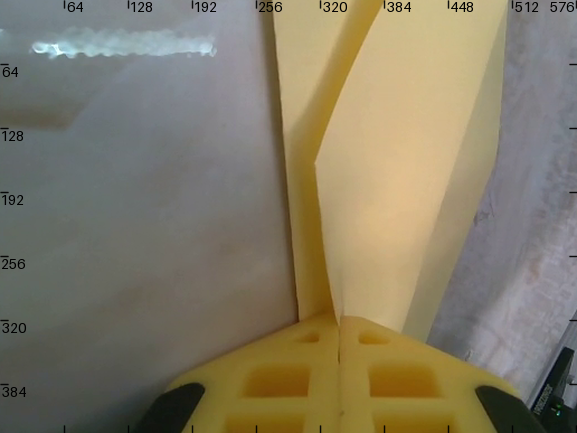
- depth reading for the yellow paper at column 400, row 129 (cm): 10
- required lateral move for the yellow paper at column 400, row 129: right
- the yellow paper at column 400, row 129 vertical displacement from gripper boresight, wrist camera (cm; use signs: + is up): 4
